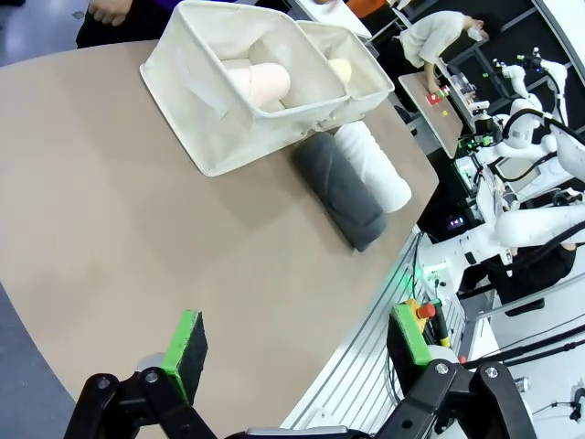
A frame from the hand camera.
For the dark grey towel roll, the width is 7.8 cm.
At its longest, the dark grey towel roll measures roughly 20.5 cm.
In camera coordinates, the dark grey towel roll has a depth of 55.6 cm.
